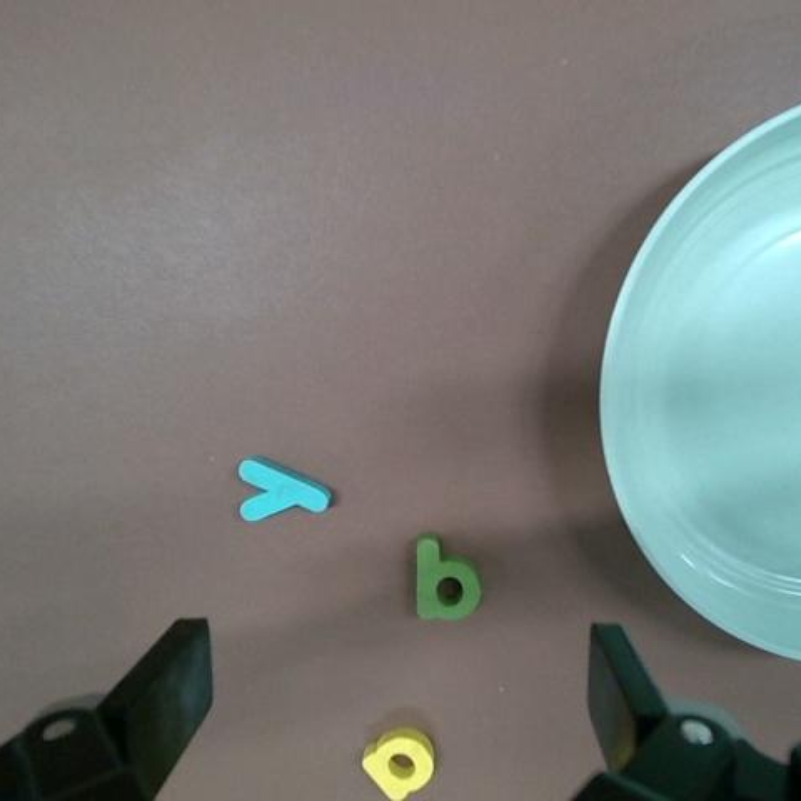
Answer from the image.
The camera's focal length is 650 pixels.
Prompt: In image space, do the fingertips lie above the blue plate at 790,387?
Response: no

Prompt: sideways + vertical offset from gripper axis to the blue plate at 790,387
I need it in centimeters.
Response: 13.8 centimeters right / 5.6 centimeters up

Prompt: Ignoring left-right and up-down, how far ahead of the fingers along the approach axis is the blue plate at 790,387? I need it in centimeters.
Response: 8.0 centimeters

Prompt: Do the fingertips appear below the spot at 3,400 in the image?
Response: yes

